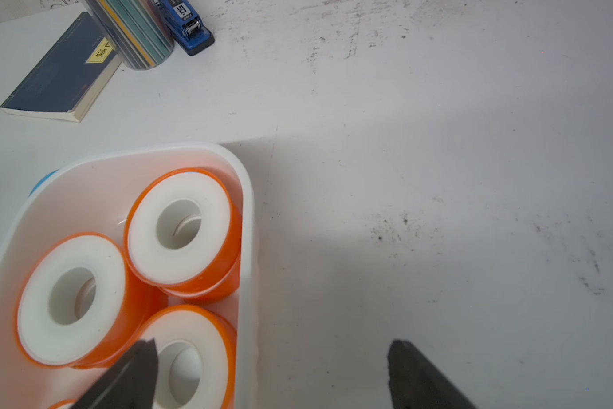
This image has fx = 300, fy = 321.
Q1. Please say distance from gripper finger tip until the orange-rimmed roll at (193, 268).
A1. Estimated at 3.3 in.

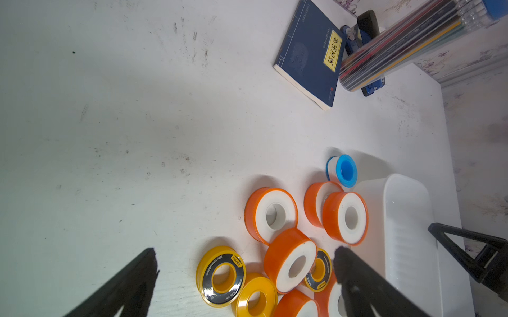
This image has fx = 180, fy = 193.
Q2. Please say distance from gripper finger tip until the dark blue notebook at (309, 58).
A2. Estimated at 13.3 in.

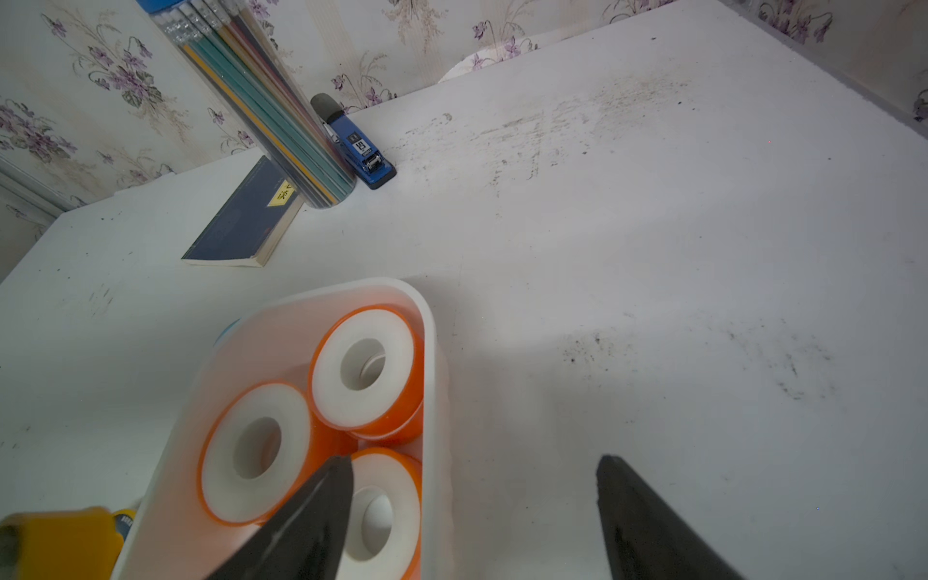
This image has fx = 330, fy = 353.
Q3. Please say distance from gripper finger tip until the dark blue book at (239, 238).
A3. Estimated at 16.0 in.

